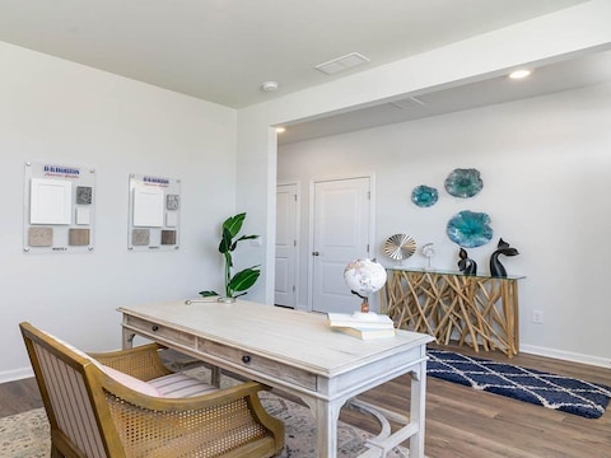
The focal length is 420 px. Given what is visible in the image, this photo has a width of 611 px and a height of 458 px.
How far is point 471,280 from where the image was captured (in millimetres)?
4301

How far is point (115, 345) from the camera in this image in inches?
141

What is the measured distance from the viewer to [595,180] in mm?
3959

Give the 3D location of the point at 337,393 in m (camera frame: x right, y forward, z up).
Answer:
(0.11, 1.48, -0.57)

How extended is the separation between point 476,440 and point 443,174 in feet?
10.00

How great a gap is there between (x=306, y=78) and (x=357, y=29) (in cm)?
89

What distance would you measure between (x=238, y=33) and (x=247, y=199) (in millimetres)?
1931

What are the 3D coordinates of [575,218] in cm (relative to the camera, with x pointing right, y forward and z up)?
(246, 404, 10)

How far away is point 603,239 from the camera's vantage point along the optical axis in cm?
391

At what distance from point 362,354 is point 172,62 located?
2.79 metres

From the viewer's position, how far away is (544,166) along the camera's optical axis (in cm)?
422

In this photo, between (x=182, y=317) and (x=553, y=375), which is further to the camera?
(x=553, y=375)

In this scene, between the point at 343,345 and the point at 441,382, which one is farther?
the point at 441,382

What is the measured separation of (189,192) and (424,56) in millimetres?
2417

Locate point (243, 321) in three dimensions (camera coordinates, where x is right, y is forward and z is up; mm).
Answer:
(-317, 2144, -471)

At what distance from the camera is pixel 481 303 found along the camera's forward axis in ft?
14.4

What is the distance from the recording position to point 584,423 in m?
2.69

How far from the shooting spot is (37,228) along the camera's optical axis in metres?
3.10

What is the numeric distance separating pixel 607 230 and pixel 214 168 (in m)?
3.69

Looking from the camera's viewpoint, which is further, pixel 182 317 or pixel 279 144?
pixel 279 144

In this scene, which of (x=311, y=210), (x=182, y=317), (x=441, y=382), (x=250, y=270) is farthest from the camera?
(x=311, y=210)

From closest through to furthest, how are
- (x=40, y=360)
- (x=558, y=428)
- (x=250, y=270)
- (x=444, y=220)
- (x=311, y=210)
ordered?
(x=40, y=360), (x=558, y=428), (x=250, y=270), (x=444, y=220), (x=311, y=210)

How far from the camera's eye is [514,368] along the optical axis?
12.2ft
